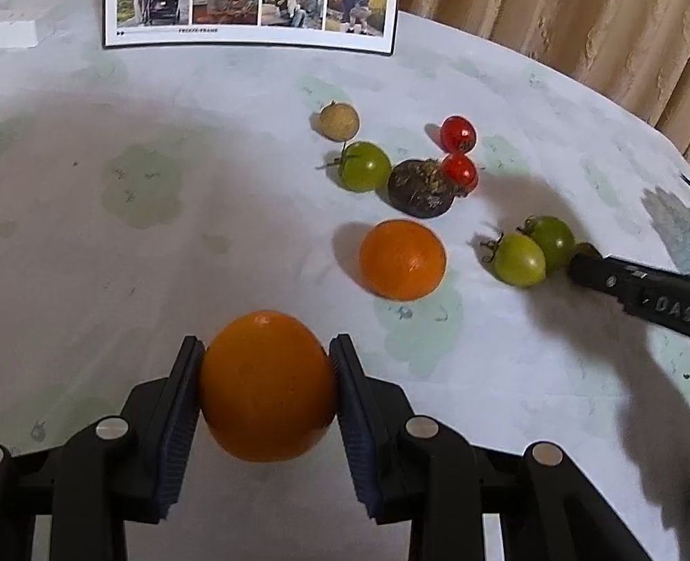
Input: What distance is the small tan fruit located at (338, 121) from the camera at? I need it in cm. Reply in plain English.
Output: It's about 26.1 centimetres away.
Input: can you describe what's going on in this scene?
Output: a black two-fingered gripper is holding a round fruit above a cloth-covered table. more small fruits are scattered on the table, and another black tool reaches in from the right. a printed sheet with pictures and some draped fabric show at the top.
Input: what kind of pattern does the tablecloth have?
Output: it has faded, blotchy patches scattered over a pale background.
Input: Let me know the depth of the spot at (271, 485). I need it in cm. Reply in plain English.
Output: Roughly 13.5 centimetres.
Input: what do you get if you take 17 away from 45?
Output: you get 28.
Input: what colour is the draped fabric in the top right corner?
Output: it's a tan or beige colour.
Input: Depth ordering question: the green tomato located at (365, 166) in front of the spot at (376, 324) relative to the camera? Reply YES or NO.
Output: NO
